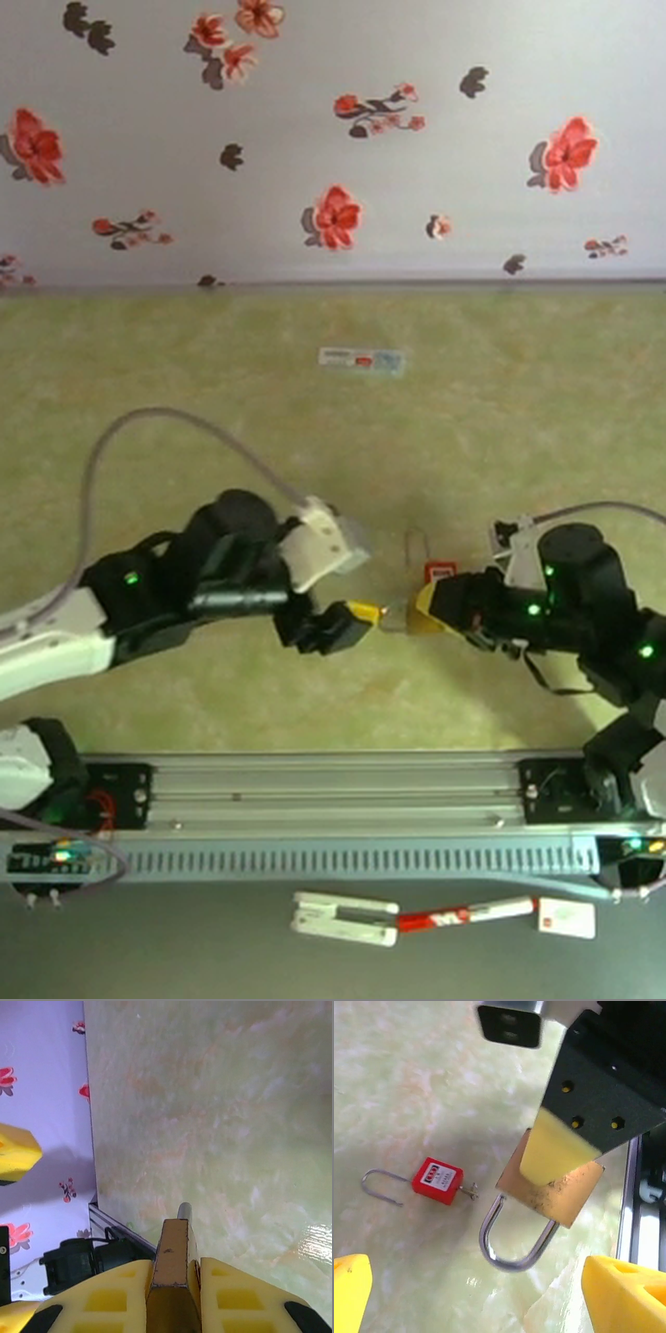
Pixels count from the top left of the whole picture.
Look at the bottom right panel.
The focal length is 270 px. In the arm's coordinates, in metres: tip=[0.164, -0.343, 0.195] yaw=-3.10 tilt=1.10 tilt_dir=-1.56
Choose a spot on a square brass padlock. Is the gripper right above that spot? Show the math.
Square brass padlock: at (560, 1198)
Where the gripper would land: (463, 1309)
Offset right in the image ≈ 0.047 m
Offset up in the image ≈ 0.040 m
Image right, in the arm's axes = (cos(yaw), sin(yaw)) = (cos(-3.10), sin(-3.10)) = (-0.999, -0.042)
Image up, in the arm's axes = (-sin(yaw), cos(yaw)) = (0.042, -0.999)
Move = offset right × image right + offset up × image up = 0.047 × (-0.999, -0.042) + 0.040 × (0.042, -0.999) = (-0.045, -0.042) m
Goal = tip + move = (0.164, -0.343) + (-0.045, -0.042) = (0.119, -0.385) m
Distance to move = √((-0.045)² + (-0.042)²) = 0.062 m
Lined up (within 0.02 m)? 0.062 ≥ 0.02, so no
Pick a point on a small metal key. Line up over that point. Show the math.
Small metal key: at (471, 1190)
Where the gripper would land: (463, 1309)
Offset right in the image ≈ 0.005 m
Offset up in the image ≈ 0.122 m
Image right, in the arm's axes = (cos(yaw), sin(yaw)) = (cos(-3.10), sin(-3.10)) = (-0.999, -0.042)
Image up, in the arm's axes = (-sin(yaw), cos(yaw)) = (0.042, -0.999)
Move = offset right × image right + offset up × image up = 0.005 × (-0.999, -0.042) + 0.122 × (0.042, -0.999) = (0.000, -0.122) m
Goal = tip + move = (0.164, -0.343) + (0.000, -0.122) = (0.164, -0.465) m
Distance to move = √(0.000² + (-0.122)²) = 0.122 m
Lined up already (within 0.02 m)? 0.122 ≥ 0.02, so no
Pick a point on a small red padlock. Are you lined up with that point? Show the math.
Small red padlock: at (436, 1180)
Where the gripper would land: (463, 1309)
Offset right in the image ≈ -0.034 m
Offset up in the image ≈ 0.122 m
Image right, in the arm's axes = (cos(yaw), sin(yaw)) = (cos(-3.10), sin(-3.10)) = (-0.999, -0.042)
Image up, in the arm's axes = (-sin(yaw), cos(yaw)) = (0.042, -0.999)
Move = offset right × image right + offset up × image up = -0.034 × (-0.999, -0.042) + 0.122 × (0.042, -0.999) = (0.039, -0.120) m
Goal = tip + move = (0.164, -0.343) + (0.039, -0.120) = (0.203, -0.463) m
Distance to move = √(0.039² + (-0.120)²) = 0.126 m
Lined up (within 0.02 m)? 0.126 ≥ 0.02, so no
